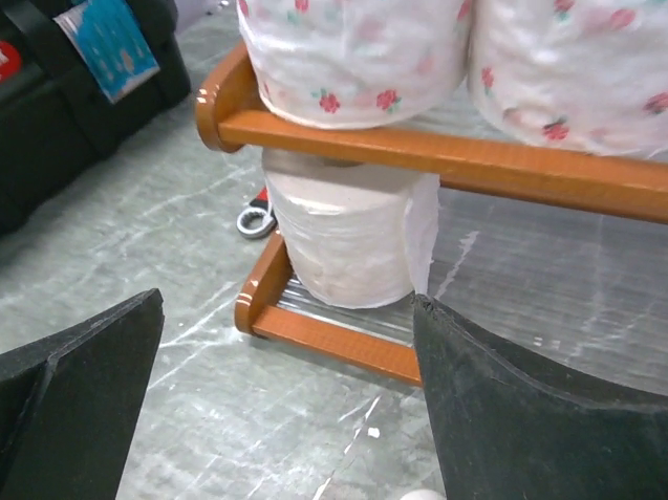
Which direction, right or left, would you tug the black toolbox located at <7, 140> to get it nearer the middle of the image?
Right.
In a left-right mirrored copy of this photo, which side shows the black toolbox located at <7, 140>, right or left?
Right.
